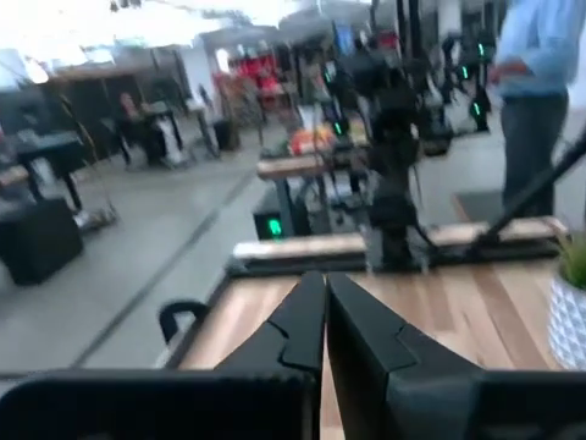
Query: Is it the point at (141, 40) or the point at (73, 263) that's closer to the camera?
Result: The point at (73, 263)
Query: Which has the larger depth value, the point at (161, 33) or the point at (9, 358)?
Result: The point at (161, 33)
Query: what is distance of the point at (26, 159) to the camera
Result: 3.59 m
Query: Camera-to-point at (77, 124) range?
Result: 4.02 m
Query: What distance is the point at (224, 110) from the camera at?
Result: 5.08 m
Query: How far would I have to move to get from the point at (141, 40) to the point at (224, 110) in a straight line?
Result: 1.25 m
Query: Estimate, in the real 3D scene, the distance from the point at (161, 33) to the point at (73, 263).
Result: 2.93 m
